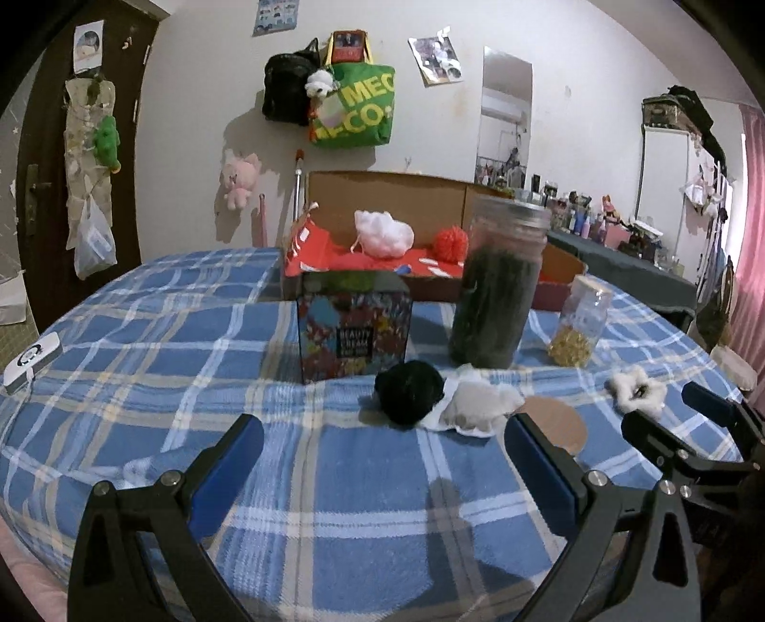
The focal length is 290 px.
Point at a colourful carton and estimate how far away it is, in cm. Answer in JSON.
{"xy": [354, 325], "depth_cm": 17.2}
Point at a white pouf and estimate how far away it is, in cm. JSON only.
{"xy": [385, 235], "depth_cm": 41.3}
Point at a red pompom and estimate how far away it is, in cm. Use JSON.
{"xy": [451, 244], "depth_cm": 45.3}
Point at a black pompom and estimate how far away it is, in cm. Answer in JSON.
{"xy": [409, 397], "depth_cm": 15.2}
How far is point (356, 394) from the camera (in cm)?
17.8
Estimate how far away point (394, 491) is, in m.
0.124
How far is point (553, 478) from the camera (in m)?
0.066
